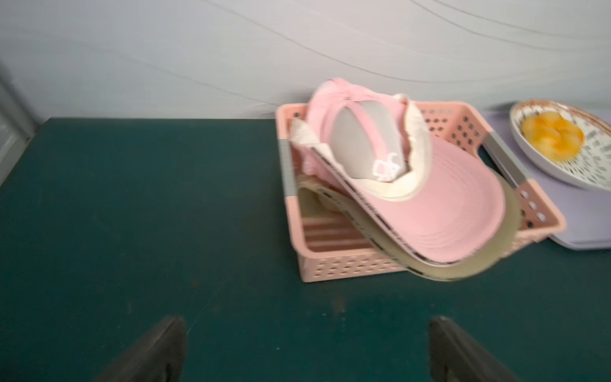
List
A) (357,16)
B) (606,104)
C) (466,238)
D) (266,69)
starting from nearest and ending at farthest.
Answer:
(466,238) → (357,16) → (266,69) → (606,104)

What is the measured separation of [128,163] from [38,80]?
17.5 centimetres

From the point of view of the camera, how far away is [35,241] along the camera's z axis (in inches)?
12.00

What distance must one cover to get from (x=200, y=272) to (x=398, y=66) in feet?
1.370

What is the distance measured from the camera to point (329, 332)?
27.8 cm

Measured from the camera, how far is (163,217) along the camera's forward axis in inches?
13.23

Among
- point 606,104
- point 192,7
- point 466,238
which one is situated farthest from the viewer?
point 606,104

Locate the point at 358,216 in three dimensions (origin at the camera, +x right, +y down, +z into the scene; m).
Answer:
(0.049, 0.022, 0.245)

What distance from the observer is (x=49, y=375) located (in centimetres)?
23.9

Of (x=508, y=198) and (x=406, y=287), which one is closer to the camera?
(x=508, y=198)

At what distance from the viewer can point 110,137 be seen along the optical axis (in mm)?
405

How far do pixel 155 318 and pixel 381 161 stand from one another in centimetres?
27.8

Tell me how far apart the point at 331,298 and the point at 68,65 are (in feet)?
1.522

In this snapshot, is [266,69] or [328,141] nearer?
[328,141]

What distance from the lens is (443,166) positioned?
30.1 cm

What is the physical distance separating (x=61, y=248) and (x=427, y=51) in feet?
1.851

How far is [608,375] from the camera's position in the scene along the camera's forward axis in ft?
0.916

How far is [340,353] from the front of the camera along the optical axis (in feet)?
0.879

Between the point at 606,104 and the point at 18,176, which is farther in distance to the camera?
the point at 606,104

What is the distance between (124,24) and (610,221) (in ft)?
2.398

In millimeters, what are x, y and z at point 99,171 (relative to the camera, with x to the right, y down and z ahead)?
(-284, -25, 366)

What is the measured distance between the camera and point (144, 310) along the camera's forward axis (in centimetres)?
27.5

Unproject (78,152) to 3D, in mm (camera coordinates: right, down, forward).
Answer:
(-329, -53, 383)
